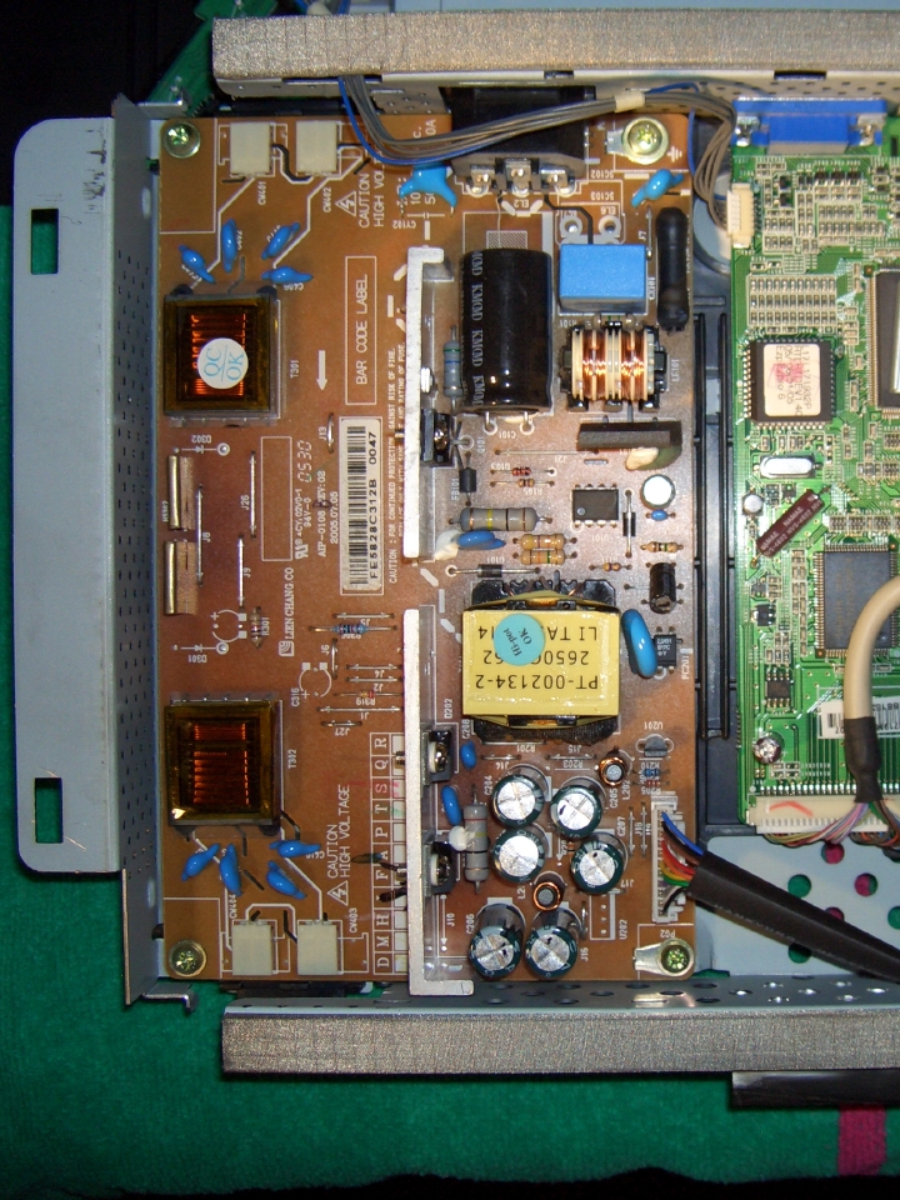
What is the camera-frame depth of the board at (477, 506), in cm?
36.0
